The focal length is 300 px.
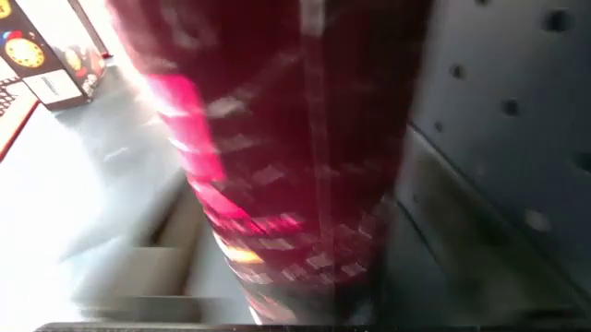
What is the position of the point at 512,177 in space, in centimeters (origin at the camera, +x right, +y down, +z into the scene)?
(7.3, 0.4, 10.0)

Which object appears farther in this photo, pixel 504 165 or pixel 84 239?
pixel 84 239

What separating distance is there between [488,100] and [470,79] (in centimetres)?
1.1

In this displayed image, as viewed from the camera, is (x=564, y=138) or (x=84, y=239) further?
(x=84, y=239)

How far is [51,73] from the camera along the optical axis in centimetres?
28.7

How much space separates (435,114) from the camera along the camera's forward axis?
0.429 feet

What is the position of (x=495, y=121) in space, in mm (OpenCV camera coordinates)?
(68, -15, 101)

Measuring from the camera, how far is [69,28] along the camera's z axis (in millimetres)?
312

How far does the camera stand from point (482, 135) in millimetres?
108

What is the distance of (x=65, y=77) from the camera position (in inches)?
11.55

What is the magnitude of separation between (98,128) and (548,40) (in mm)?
326

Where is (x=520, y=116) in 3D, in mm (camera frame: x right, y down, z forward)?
(69, -15, 92)

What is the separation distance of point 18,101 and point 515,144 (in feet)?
1.441

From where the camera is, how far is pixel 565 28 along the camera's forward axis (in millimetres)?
74

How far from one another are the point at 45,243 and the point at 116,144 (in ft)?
0.316

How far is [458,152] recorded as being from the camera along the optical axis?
12.2cm

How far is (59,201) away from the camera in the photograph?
22.5cm

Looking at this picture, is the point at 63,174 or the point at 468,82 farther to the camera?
the point at 63,174

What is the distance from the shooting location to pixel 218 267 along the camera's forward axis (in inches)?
6.71

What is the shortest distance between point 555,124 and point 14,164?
365mm

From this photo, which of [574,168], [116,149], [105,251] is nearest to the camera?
[574,168]

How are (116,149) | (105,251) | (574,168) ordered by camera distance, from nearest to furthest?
(574,168) < (105,251) < (116,149)

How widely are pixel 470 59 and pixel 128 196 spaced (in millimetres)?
223
